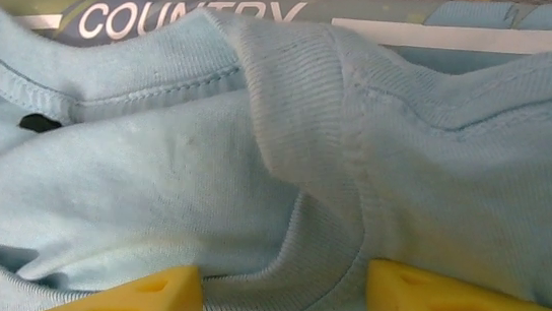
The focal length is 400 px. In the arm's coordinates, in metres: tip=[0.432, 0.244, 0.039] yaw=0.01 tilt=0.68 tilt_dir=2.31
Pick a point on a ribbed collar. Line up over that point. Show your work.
Ribbed collar: at (303, 141)
Where the gripper would land: (283, 281)
Offset right in the picture ≈ 0.013 m
Offset up in the picture ≈ 0.032 m
Picture right, in the arm's axes = (cos(yaw), sin(yaw)) = (cos(0.01), sin(0.01)) = (1.000, 0.010)
Picture up, in the arm's axes = (-sin(yaw), cos(yaw)) = (-0.010, 1.000)
Move = offset right × picture right + offset up × picture up = 0.013 × (1.000, 0.010) + 0.032 × (-0.010, 1.000) = (0.013, 0.032) m
Goal = tip + move = (0.432, 0.244) + (0.013, 0.032) = (0.445, 0.276) m
Distance to move = √(0.013² + 0.032²) = 0.035 m
Lined up to begin with (within 0.02 m)? 0.035 ≥ 0.02, so no
